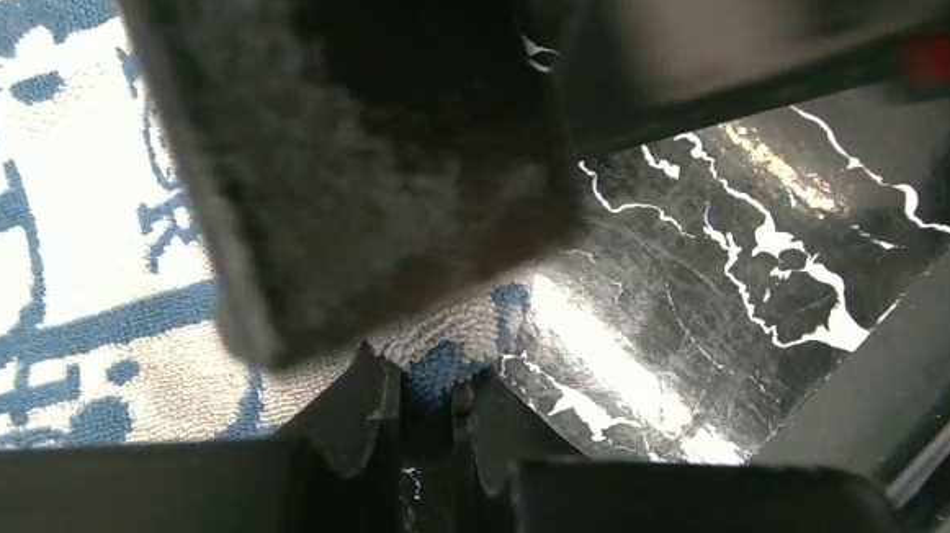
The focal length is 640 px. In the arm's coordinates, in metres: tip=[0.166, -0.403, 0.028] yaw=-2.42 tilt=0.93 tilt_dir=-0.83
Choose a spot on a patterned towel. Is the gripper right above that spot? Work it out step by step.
Patterned towel: pixel (66, 267)
Spot straight below the gripper: (432, 346)
Gap right in the image ≈ -0.095 m
Gap up in the image ≈ 0.017 m
Image right, in the arm's axes = (cos(yaw), sin(yaw)) = (cos(-2.42), sin(-2.42)) = (-0.751, -0.661)
Image up, in the arm's axes = (-sin(yaw), cos(yaw)) = (0.661, -0.751)
Move = gap right × image right + gap up × image up = -0.095 × (-0.751, -0.661) + 0.017 × (0.661, -0.751) = (0.083, 0.050) m
Goal = tip + move = (0.166, -0.403) + (0.083, 0.050) = (0.249, -0.353) m
Length of the move = √(0.083² + 0.050²) = 0.097 m
Lined up (within 0.02 m)? 0.097 ≥ 0.02, so no
